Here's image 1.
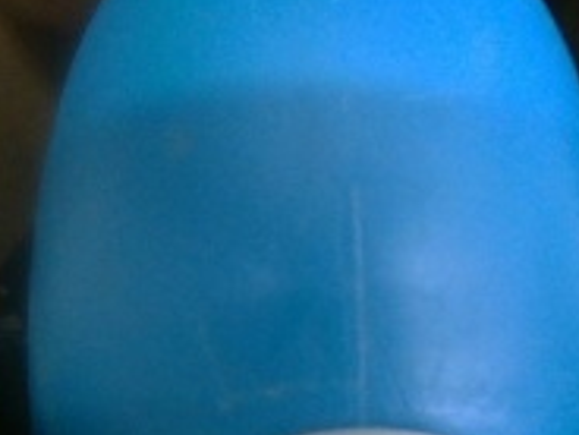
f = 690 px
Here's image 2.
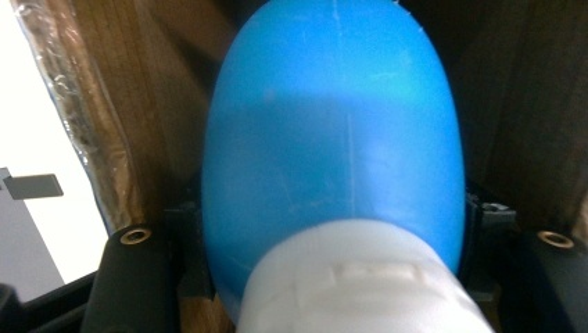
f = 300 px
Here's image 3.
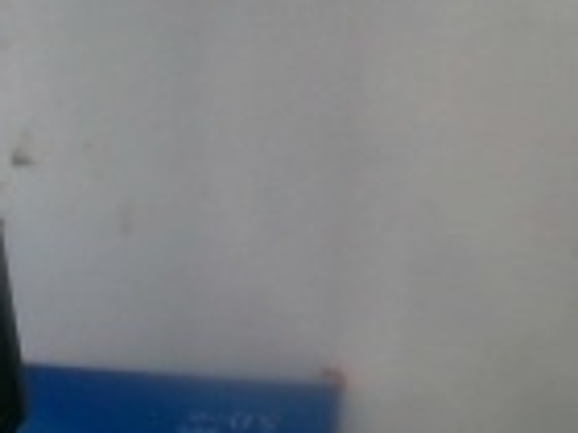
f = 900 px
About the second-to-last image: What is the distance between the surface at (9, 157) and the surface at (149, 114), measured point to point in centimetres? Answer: 27.6
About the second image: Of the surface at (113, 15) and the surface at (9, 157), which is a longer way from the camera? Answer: surface at (9, 157)
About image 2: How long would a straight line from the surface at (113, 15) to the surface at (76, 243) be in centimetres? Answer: 29.9
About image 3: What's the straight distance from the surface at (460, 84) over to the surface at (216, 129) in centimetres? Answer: 8.3
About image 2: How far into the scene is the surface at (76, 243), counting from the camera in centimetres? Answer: 28.3
